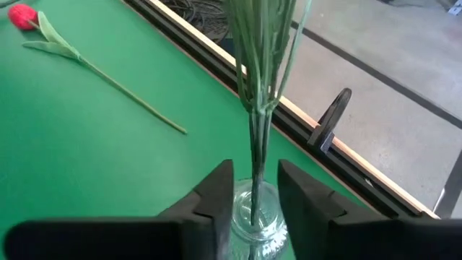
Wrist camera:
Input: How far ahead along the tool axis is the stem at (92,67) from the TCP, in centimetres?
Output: Along the tool axis, the stem at (92,67) sits beyond the tool tip by 22.6 cm.
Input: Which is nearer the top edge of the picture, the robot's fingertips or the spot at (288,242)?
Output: The robot's fingertips are nearer the top of the picture than the spot at (288,242).
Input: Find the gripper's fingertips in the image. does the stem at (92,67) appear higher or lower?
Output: In the image, the stem at (92,67) appears higher than the gripper's fingertips.
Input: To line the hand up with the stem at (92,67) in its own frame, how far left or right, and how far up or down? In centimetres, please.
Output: In the tool frame, pointing the fingers straight at the stem at (92,67) calls for a shift of 20.2 cm left and 2.8 cm up.
